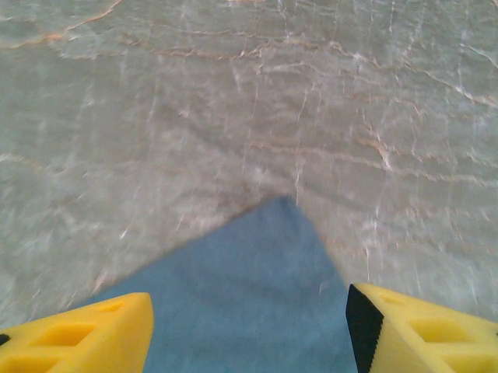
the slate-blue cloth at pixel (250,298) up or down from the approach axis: down
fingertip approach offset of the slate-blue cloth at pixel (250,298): 4 centimeters
